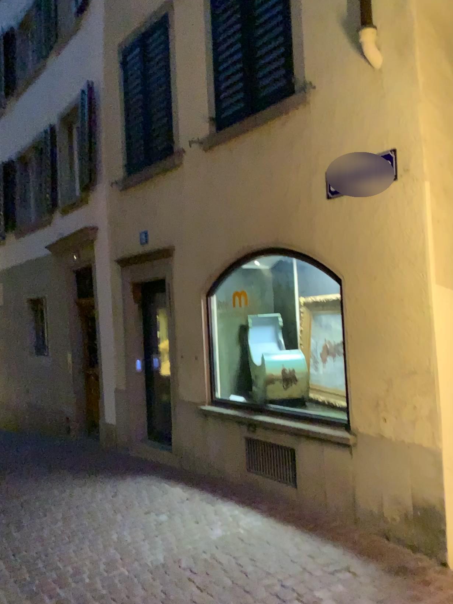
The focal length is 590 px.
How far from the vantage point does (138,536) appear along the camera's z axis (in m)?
4.41

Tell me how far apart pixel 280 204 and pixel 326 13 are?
147 cm

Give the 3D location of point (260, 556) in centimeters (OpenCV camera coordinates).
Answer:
(22, 167, 388)

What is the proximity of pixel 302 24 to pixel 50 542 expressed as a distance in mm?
4452

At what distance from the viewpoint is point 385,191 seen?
12.8 feet

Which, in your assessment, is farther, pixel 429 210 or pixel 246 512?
pixel 246 512

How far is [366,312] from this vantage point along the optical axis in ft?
13.5

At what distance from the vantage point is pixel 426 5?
3858 millimetres

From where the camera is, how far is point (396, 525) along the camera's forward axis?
386 cm

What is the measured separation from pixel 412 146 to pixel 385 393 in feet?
5.32

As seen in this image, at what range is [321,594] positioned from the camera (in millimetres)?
3300

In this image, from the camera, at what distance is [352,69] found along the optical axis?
4.15 metres

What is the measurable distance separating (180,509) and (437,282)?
2831 millimetres

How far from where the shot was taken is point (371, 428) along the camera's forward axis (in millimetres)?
4072

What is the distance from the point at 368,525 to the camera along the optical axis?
4068 millimetres

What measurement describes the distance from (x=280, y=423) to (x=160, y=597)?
180cm

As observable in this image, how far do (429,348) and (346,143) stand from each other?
1.58m

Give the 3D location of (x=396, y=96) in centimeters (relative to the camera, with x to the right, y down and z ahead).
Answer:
(111, -134, 381)

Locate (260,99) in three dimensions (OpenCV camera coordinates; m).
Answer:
(0.29, -1.72, 4.96)
